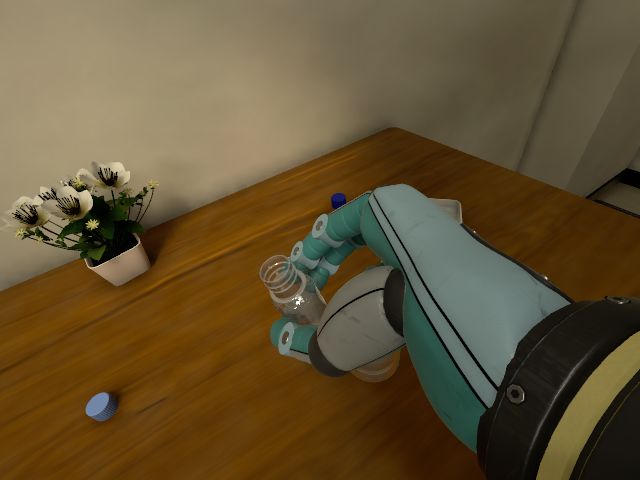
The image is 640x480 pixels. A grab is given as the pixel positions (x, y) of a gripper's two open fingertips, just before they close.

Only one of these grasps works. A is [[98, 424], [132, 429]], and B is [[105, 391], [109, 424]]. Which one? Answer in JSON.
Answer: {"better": "B", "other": "finger_hits_object"}

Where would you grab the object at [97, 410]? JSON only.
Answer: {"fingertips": [[86, 431], [122, 387]]}

